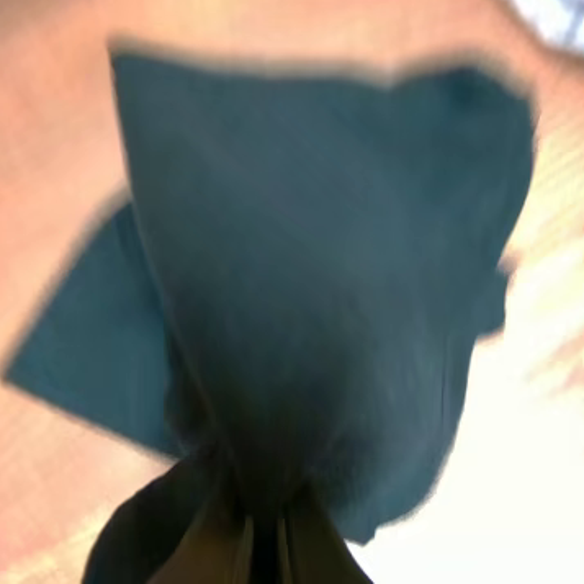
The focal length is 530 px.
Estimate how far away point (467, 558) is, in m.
0.364
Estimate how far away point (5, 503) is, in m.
0.368
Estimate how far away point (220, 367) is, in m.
0.367
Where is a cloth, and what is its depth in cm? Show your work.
Pixel: (327, 185)
Opposite edges: (99, 313), (476, 337)
Size in pixels = sqrt((476 - 99)^2 + (337 - 313)^2) = 378 px
Actual size ≈ 27.4 cm
Depth = focal length * actual size / size in pixels = 530 * 27.4 / 378 = 38.4 cm
